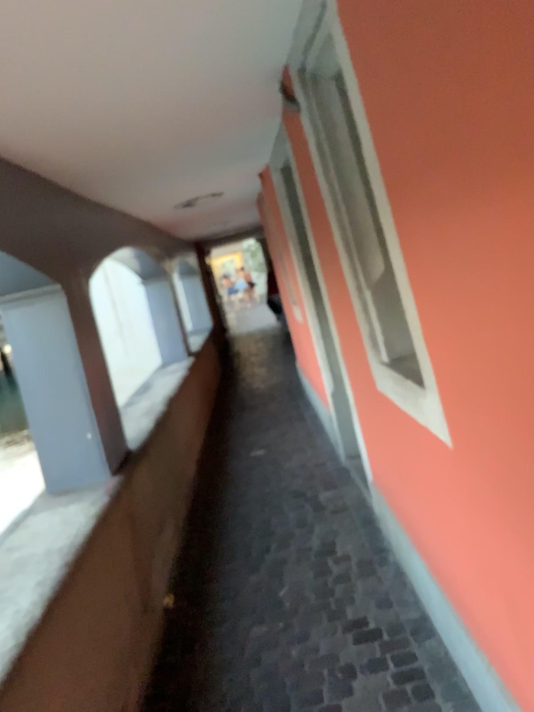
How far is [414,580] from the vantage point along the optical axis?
257 centimetres

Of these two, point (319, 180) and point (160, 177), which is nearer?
point (319, 180)

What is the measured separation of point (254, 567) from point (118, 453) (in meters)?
0.84

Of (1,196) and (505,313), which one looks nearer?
(505,313)

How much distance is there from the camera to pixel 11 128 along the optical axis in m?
2.20

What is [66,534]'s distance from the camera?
240 centimetres

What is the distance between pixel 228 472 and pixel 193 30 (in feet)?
11.2

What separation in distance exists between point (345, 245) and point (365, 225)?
251mm

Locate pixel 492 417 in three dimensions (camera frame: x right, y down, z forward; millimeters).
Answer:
(388, 106, 1225)

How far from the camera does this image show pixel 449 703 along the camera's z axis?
83.8 inches

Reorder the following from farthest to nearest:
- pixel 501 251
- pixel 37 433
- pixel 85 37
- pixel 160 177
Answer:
pixel 160 177
pixel 37 433
pixel 85 37
pixel 501 251

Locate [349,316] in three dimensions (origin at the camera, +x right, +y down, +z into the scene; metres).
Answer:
(0.30, -0.15, 2.61)

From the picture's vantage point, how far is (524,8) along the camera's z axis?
734mm

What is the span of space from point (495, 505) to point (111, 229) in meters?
3.46

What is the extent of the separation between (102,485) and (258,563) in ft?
2.86

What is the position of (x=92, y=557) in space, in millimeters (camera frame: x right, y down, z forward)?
(-592, 683, 2407)

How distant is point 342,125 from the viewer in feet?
6.66

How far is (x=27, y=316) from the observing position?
293cm

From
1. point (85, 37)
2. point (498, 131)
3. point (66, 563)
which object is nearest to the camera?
point (498, 131)

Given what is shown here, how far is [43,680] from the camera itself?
5.88ft

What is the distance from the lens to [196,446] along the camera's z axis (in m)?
4.97

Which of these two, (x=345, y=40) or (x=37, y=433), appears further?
(x=37, y=433)

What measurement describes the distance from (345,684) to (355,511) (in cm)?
146
